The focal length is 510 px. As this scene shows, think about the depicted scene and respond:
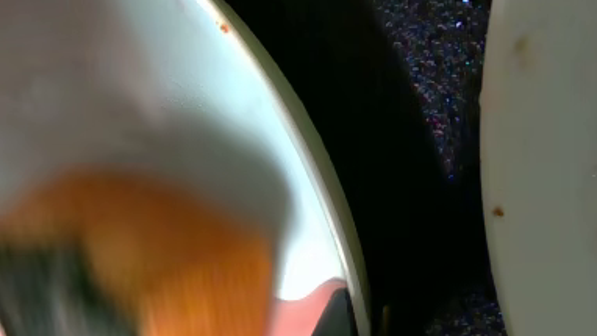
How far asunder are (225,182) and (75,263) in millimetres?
56

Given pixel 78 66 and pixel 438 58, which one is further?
pixel 78 66

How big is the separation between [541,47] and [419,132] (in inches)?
1.00

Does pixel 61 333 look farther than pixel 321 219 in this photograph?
Yes

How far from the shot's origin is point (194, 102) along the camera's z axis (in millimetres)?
111

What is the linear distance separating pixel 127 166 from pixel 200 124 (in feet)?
0.083

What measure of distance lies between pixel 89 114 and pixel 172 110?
0.025 m

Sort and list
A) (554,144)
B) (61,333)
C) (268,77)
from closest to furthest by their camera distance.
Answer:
(554,144), (268,77), (61,333)

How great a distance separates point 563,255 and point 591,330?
0.046 feet

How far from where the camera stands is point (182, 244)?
0.403 ft

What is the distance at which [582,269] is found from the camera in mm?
80

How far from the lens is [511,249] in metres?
0.084

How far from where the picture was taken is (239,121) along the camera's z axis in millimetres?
106

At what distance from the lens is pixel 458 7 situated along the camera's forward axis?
0.079m

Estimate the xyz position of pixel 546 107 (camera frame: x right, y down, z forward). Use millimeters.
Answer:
(39, -10, 76)

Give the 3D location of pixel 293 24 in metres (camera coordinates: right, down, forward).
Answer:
(-0.001, -0.028, 0.097)

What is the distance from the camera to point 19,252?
15.1 cm

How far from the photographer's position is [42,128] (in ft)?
0.442

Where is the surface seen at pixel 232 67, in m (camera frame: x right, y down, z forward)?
(-0.013, -0.020, 0.103)

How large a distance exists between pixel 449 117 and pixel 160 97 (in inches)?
2.51

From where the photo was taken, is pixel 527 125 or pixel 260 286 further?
pixel 260 286

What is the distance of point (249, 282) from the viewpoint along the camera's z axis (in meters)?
0.115

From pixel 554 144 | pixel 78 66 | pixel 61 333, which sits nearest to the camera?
pixel 554 144
